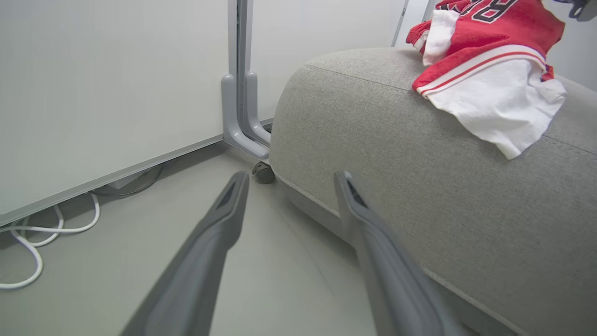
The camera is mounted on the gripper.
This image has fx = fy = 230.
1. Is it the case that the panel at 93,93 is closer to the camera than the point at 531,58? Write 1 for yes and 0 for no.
0
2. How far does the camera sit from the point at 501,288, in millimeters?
That's 249 mm.
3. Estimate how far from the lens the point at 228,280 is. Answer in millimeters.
I'd say 383 mm.
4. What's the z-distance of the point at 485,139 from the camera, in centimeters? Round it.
That's 23 cm.
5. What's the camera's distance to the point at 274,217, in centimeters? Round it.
I'd say 51 cm.
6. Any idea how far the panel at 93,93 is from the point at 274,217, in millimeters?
About 403 mm apart.
